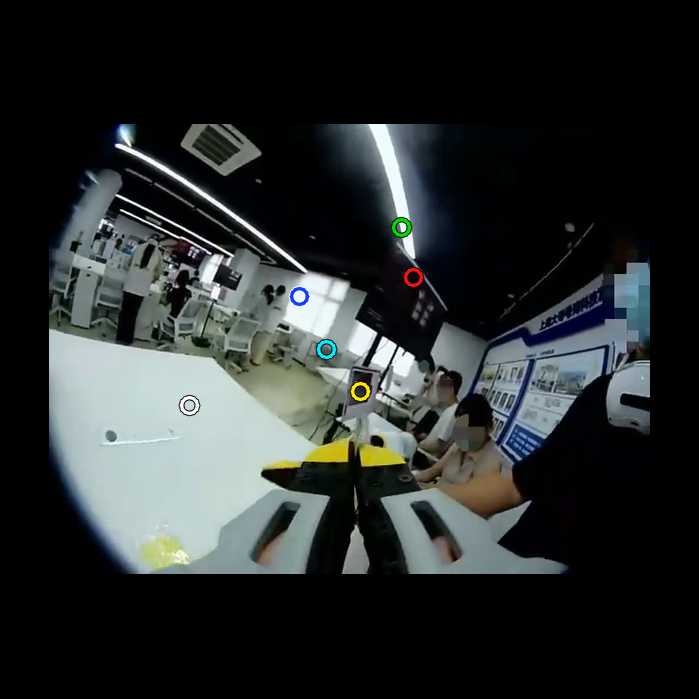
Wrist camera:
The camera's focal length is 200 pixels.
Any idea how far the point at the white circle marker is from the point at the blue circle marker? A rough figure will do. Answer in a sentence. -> Between the point at the white circle marker and the point at the blue circle marker, the distance is 17 feet.
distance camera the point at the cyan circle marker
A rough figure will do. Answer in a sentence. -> The z-distance from the camera to the point at the cyan circle marker is 16 feet.
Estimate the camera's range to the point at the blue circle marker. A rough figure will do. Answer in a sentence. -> The estimated depth of the point at the blue circle marker from the camera is 18 feet.
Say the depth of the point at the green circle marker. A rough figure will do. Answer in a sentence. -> The camera sees the point at the green circle marker at a depth of 6 feet.
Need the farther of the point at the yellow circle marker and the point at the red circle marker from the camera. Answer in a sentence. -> Depth comparison of the point at the yellow circle marker and the point at the red circle marker: the farther is the point at the yellow circle marker.
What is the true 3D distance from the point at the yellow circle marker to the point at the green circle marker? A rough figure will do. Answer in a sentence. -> The segment joining the point at the yellow circle marker and the point at the green circle marker has a length of 6 feet.
